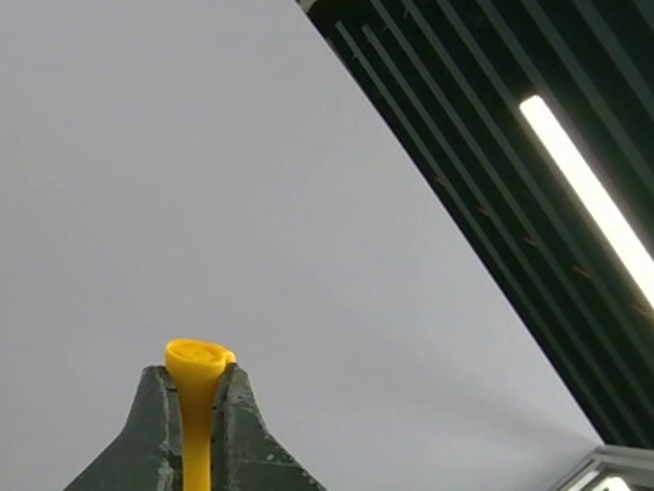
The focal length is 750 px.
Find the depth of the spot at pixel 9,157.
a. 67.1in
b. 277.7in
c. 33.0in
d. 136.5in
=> c. 33.0in
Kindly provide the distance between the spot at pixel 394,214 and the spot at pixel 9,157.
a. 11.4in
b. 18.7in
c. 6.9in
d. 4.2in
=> b. 18.7in
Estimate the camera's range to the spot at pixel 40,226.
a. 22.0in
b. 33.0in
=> b. 33.0in
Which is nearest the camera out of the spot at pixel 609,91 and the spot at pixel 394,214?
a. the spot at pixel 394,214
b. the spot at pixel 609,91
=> a. the spot at pixel 394,214
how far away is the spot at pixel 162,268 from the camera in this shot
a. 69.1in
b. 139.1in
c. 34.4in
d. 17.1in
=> c. 34.4in
